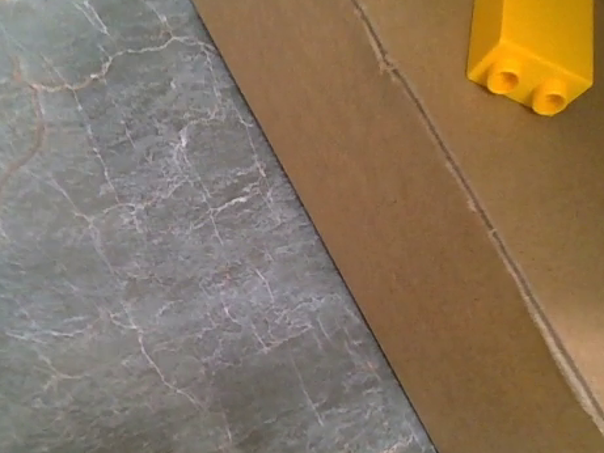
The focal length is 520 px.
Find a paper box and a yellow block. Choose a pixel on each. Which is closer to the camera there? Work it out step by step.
Paper box: at (443, 276), depth ≈ 8.9 cm
Yellow block: at (529, 47), depth ≈ 14.5 cm
Comparison: 8.9 < 14.5
Closer: paper box
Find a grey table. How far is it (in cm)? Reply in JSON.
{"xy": [50, 250], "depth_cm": 10.5}
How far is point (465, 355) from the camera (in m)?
0.093
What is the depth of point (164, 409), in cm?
10.2
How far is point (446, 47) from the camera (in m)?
0.157
